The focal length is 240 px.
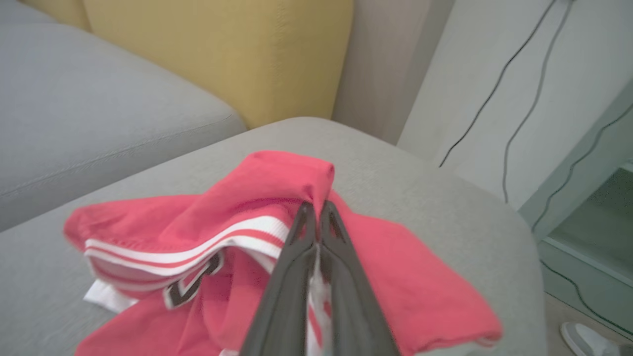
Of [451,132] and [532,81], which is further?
[451,132]

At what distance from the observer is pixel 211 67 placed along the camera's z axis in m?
0.623

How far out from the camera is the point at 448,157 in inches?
35.43

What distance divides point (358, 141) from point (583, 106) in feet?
2.159

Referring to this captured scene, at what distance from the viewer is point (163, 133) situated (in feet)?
1.466

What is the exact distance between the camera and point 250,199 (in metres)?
0.122

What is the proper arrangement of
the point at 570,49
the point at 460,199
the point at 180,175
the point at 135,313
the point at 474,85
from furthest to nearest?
the point at 474,85
the point at 570,49
the point at 460,199
the point at 180,175
the point at 135,313

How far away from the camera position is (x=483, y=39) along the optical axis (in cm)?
70.0

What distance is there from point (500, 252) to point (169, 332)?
1.226 feet

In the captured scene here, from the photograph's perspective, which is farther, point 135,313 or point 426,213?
point 426,213

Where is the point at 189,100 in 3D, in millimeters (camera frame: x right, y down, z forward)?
(-296, -206, 554)

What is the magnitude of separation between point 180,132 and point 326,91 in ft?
1.402

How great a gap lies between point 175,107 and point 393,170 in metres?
0.465

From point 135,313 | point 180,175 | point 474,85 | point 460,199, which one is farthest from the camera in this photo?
point 474,85

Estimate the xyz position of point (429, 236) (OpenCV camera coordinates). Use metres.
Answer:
(0.145, 0.062, 0.309)

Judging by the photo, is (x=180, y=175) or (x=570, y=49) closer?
(x=180, y=175)

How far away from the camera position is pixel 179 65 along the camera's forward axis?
69.9 cm

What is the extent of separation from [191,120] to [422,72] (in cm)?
72.0

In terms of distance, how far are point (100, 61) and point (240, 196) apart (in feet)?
2.682

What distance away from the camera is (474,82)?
755 mm

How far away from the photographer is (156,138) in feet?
1.426

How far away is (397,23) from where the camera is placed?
0.620 metres

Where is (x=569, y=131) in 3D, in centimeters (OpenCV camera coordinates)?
(71.8, -16.3, 65.1)
